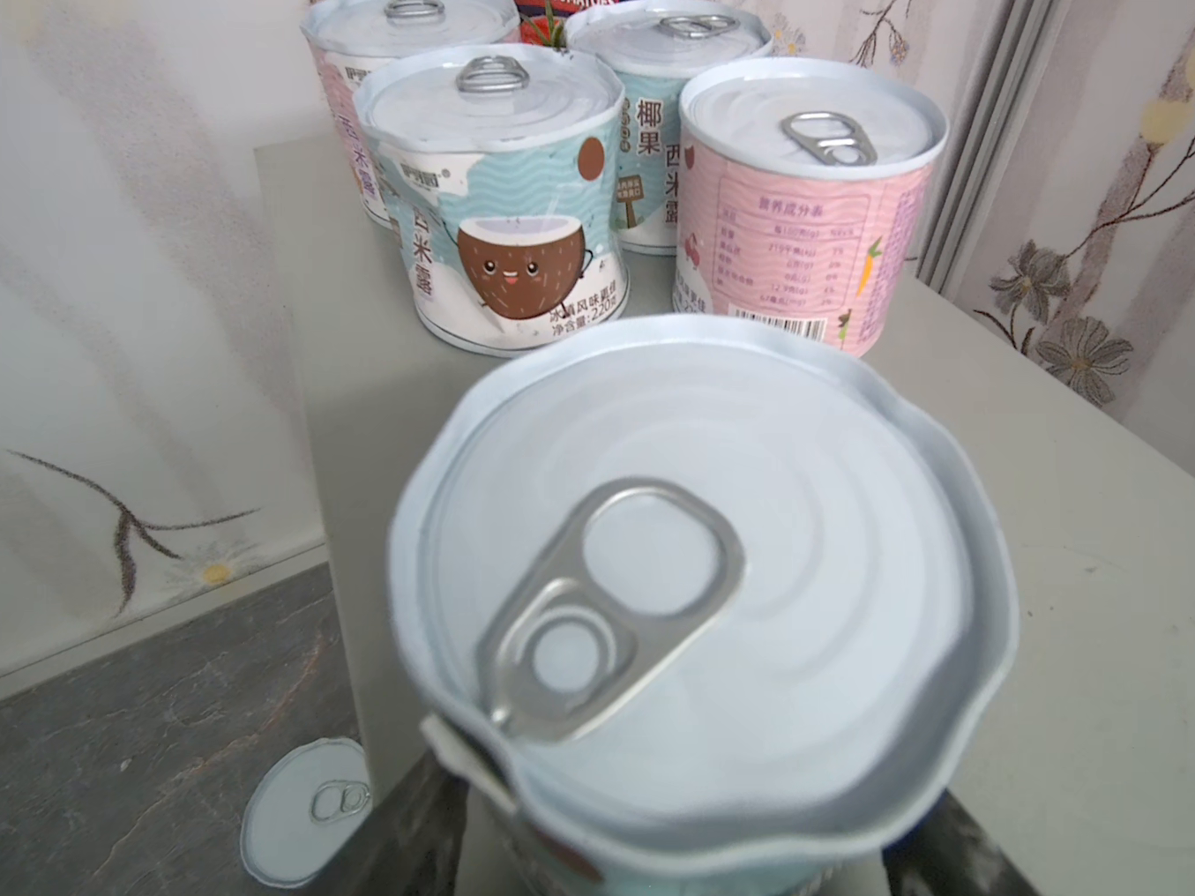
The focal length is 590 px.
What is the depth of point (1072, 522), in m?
0.151
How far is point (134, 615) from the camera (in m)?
0.511
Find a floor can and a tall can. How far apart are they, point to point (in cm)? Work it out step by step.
Floor can: pixel (700, 584), depth ≈ 7.2 cm
Tall can: pixel (812, 143), depth ≈ 15.5 cm
Gap in the image plane ≈ 9.4 cm
Depth gap = 15.5 - 7.2 = 8.3 cm
Total distance = √(gap in the image plane² + depth gap²) = √(9.4² + 8.3²) = 12.5 cm
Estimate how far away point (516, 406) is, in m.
0.091
